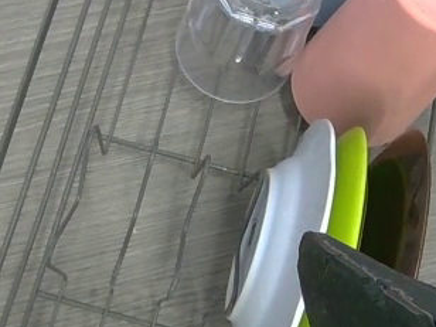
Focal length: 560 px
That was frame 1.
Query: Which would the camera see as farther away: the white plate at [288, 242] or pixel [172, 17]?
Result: pixel [172, 17]
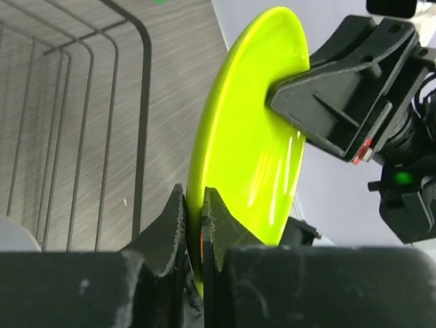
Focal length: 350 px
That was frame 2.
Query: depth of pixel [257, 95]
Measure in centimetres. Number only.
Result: 19.6
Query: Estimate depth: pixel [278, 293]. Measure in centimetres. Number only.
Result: 3.4
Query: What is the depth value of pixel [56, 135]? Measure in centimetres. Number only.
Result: 35.2
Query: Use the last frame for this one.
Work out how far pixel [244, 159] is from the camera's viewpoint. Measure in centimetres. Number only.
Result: 20.6
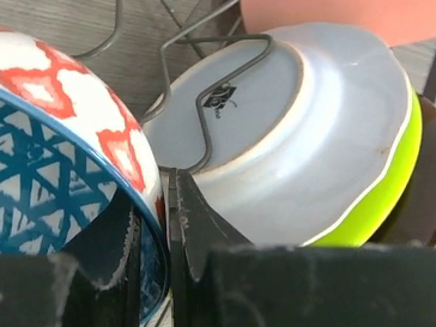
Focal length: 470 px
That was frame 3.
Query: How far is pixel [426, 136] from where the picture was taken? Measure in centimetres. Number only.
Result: 20.9
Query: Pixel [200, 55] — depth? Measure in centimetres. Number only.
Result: 30.0
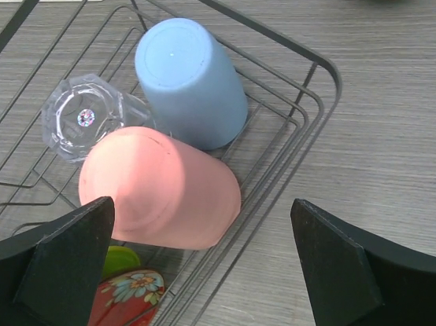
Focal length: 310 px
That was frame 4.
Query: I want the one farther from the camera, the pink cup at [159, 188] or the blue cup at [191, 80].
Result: blue cup
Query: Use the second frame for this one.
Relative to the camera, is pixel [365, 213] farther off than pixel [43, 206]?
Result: Yes
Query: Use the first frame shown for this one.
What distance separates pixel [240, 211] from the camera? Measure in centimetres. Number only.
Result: 38.2
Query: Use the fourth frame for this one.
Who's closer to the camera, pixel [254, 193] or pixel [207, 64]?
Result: pixel [207, 64]
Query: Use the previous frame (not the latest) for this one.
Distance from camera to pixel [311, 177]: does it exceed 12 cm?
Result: Yes
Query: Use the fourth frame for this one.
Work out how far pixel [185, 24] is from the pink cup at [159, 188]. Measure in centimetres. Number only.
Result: 11.0
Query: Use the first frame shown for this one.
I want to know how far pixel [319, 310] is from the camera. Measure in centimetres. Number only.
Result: 13.8
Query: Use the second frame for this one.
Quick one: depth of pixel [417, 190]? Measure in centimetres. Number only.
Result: 30.5
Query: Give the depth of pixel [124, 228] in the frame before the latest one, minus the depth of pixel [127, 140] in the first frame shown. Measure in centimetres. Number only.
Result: -27.4
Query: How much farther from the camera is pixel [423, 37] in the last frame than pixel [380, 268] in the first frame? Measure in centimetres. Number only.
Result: 17.7
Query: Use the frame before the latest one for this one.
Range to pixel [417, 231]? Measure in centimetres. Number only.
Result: 19.1
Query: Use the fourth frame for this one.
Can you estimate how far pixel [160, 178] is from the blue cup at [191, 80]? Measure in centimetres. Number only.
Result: 6.9
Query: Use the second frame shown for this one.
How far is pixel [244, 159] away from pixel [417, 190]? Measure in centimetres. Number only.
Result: 18.7
